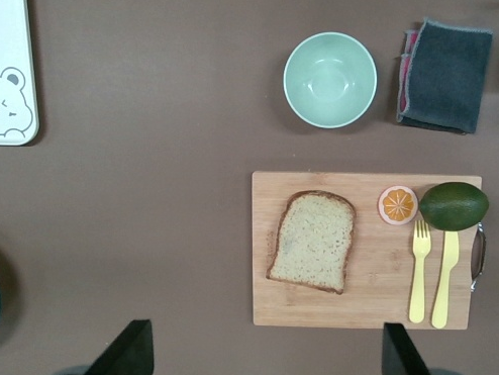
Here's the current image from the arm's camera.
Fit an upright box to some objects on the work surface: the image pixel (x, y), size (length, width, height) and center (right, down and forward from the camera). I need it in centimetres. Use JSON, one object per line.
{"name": "dark folded cloth", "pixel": [442, 79], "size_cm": [14.3, 11.6, 4.3], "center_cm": [26.3, -15.1, 50.4]}
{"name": "mint green bowl", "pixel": [330, 79], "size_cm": [11.9, 11.6, 4.7], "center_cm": [10.8, -14.4, 52.7]}

